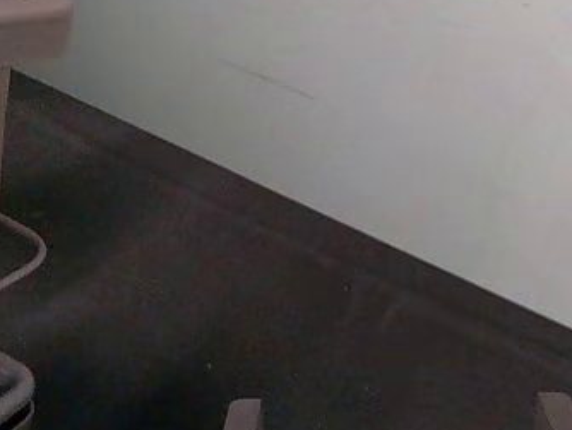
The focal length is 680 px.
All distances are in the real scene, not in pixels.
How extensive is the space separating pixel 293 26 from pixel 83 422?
21.43 inches

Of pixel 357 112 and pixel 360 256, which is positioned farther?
pixel 357 112

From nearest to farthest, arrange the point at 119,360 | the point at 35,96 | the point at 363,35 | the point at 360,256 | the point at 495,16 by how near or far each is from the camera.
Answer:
the point at 119,360, the point at 360,256, the point at 35,96, the point at 495,16, the point at 363,35

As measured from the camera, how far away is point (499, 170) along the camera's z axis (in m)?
0.70

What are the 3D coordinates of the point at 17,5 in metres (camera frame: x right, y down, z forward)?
(-0.063, -0.049, 0.162)

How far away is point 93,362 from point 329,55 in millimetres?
504

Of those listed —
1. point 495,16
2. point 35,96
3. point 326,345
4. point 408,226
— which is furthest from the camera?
point 408,226

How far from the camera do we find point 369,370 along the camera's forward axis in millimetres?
338

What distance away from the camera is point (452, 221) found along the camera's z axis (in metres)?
0.75

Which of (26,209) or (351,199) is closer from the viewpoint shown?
(26,209)

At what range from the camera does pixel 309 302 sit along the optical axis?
0.37m

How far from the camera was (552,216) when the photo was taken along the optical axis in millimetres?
701

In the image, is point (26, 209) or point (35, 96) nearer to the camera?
point (26, 209)

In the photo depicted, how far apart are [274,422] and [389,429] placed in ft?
0.18

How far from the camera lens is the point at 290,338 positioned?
1.134 ft

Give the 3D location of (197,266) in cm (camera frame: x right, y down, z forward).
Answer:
(-4.7, 2.8, 37.8)

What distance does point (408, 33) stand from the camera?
2.243ft

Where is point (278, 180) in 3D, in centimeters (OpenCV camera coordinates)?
(-0.8, -4.2, 82.3)

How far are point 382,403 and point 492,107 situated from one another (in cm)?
44.2

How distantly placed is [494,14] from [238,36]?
0.941 feet

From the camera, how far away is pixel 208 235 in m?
0.40

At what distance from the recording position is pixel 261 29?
2.459 feet

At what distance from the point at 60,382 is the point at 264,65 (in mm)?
536
